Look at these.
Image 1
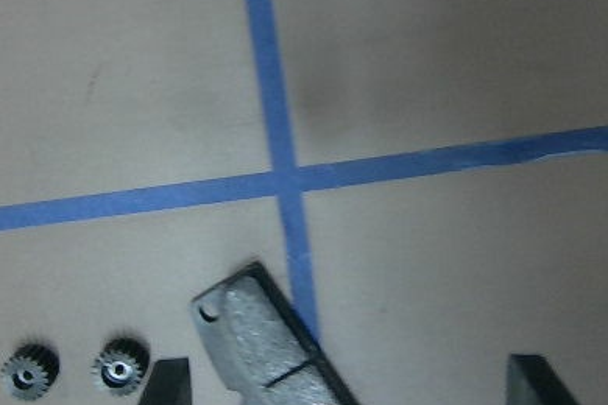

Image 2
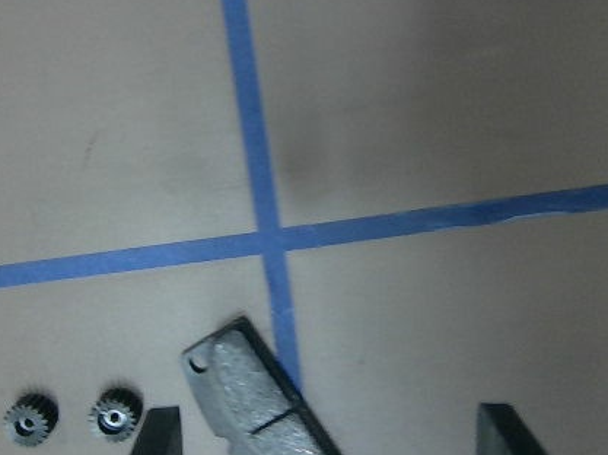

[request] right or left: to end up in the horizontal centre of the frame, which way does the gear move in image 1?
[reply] right
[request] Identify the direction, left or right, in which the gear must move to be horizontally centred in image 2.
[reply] right
